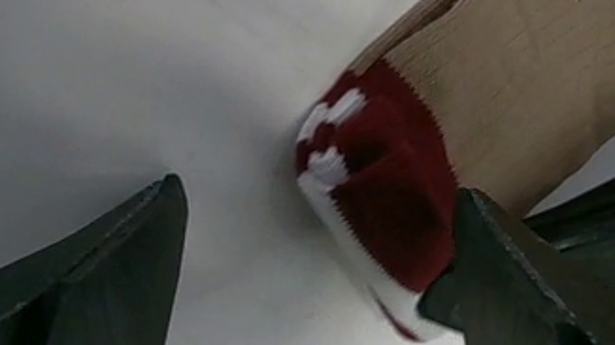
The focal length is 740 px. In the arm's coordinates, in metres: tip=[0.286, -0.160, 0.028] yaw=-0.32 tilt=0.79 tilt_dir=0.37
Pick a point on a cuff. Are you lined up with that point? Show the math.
Cuff: at (378, 185)
Where the gripper would land if lowered vertically: (300, 188)
Gap right in the image ≈ 0.015 m
Gap up in the image ≈ 0.000 m
Image right, in the arm's axes = (cos(yaw), sin(yaw)) = (cos(-0.32), sin(-0.32)) = (0.949, -0.315)
Image up, in the arm's axes = (-sin(yaw), cos(yaw)) = (0.315, 0.949)
Move = gap right × image right + gap up × image up = 0.015 × (0.949, -0.315) + 0.000 × (0.315, 0.949) = (0.014, -0.005) m
Target = tip + move = (0.286, -0.160) + (0.014, -0.005) = (0.300, -0.165) m
Length of the move = √(0.014² + (-0.005)²) = 0.015 m
Lined up (within 0.02 m)? 0.015 < 0.02, so yes
